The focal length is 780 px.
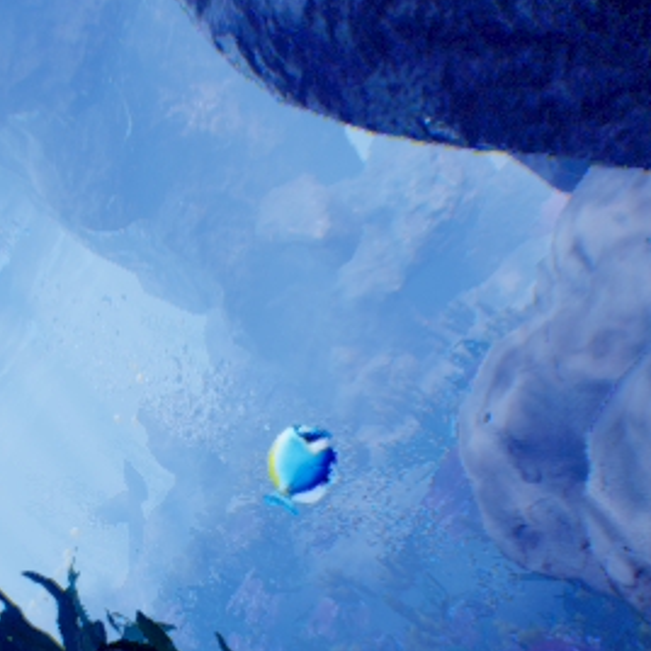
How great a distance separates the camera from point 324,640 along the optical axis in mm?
13278

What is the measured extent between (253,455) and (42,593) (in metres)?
17.0

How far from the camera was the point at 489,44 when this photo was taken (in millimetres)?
4357

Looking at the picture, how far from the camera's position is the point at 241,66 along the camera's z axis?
219 inches

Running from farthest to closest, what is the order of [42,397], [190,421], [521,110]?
[42,397] > [190,421] > [521,110]

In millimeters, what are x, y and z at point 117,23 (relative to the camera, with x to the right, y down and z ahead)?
(-4307, -5912, 16778)

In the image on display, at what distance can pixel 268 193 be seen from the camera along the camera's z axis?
22025 mm

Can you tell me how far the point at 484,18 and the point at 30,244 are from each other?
31.5 m

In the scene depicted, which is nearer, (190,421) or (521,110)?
(521,110)

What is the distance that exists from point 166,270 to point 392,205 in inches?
377

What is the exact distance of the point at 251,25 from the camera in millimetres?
5126

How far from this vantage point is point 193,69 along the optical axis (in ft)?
66.7

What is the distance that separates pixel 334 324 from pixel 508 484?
13.0 metres

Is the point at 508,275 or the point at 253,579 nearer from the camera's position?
the point at 253,579

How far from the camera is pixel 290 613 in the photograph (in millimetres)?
15196

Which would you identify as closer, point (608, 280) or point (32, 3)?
point (608, 280)

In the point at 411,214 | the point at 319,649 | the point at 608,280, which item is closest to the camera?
the point at 608,280

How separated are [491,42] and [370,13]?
0.62 metres

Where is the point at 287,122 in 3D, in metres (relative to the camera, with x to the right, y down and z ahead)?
(-1.22, -5.08, 22.36)

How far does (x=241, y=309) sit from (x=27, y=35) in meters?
8.63

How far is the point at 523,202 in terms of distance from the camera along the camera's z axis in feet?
65.0

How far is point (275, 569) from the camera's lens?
15569 millimetres

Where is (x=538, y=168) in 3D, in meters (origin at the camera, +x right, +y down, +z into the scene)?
(1.99, -1.42, 8.96)
